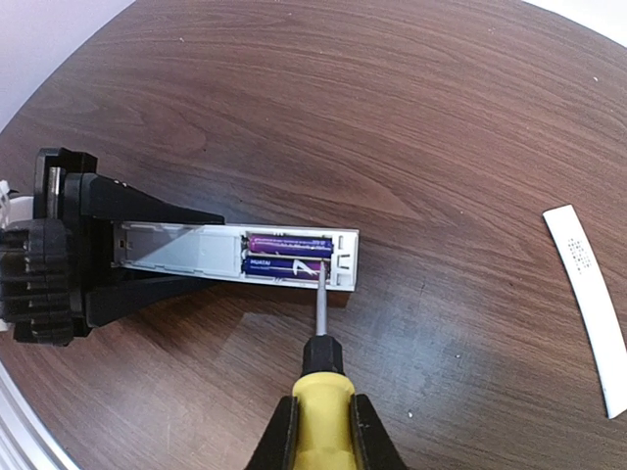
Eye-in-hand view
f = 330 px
Input: Is pixel (72, 213) or pixel (448, 262) the nearer one?
Output: pixel (72, 213)
Input: Depth-wise, which is further back, pixel (232, 145) or pixel (146, 228)?
Output: pixel (232, 145)
Input: What's the z-distance of pixel (60, 63) from the camera?
Output: about 41.0 centimetres
Input: Tell me the distance from the viewpoint to pixel (305, 337).
Output: about 18.5 centimetres
Input: How far is pixel (117, 116) from where the picture was taken?
Output: about 29.9 centimetres
Input: How far off is pixel (146, 228) from pixel (117, 116)?
Output: about 21.2 centimetres
